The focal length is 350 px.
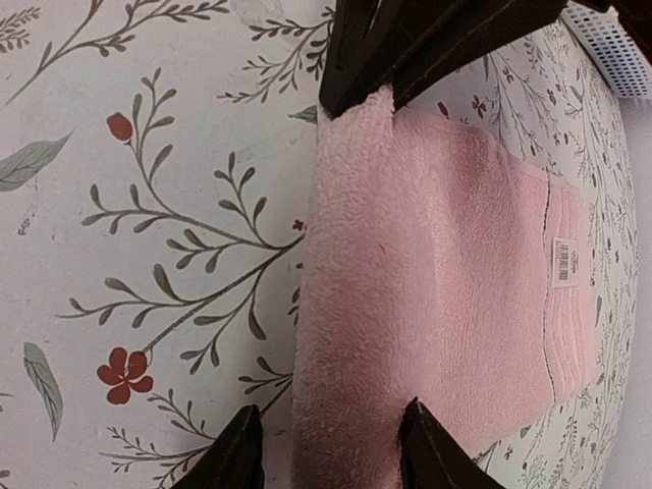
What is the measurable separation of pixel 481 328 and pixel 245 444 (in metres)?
0.121

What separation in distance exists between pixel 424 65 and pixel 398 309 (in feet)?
0.234

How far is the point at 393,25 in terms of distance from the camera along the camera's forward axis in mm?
76

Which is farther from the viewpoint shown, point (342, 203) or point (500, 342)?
point (500, 342)

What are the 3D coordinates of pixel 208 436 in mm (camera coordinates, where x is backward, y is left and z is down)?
(-99, 40, 64)

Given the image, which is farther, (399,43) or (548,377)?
(548,377)

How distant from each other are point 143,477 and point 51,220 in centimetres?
8.7

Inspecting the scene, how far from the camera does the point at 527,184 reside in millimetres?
186

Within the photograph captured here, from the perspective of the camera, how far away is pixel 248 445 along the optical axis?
2.99 inches

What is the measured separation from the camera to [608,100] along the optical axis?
379mm

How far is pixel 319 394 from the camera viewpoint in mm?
86

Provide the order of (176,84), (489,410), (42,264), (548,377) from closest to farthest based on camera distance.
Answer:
(42,264), (176,84), (489,410), (548,377)

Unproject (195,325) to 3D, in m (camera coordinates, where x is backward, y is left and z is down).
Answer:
(-0.101, 0.041, 0.026)

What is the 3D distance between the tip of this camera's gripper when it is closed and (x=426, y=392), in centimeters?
5.0

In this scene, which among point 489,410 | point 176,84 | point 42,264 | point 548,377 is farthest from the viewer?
point 548,377

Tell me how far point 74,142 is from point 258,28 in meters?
0.081

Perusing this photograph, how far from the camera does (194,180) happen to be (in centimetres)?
10.4

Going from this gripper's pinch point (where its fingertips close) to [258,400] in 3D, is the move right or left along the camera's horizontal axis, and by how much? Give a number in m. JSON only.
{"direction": "left", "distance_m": 0.025}

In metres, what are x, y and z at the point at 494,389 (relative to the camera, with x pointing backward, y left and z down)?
(-0.153, -0.086, 0.075)

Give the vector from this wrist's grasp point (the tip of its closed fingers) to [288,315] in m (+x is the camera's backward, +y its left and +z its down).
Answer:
(-0.023, 0.015, -0.028)

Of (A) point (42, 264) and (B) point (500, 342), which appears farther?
(B) point (500, 342)

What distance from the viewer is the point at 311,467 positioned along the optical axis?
8.4cm

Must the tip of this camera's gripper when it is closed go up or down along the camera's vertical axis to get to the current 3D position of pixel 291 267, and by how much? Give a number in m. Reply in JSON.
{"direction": "up", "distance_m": 0.044}

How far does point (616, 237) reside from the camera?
31.3cm

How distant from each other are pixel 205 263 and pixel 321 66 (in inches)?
3.58

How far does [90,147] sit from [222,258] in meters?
0.057

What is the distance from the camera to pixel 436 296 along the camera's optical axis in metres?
0.133
